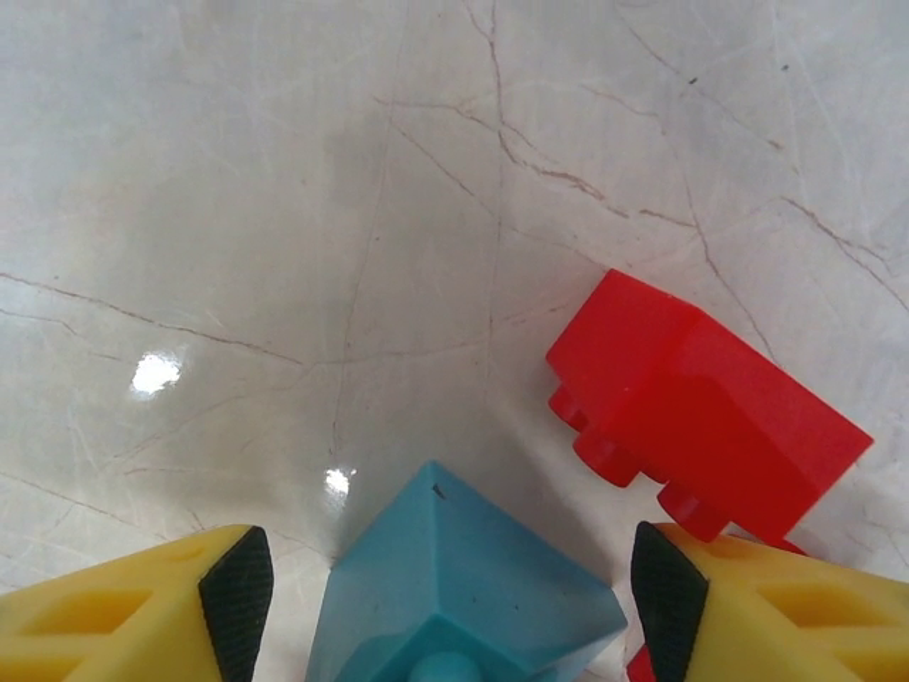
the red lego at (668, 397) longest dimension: 0.042 meters
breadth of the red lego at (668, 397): 0.020 meters
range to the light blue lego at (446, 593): 0.068 meters
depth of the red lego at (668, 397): 0.067 meters
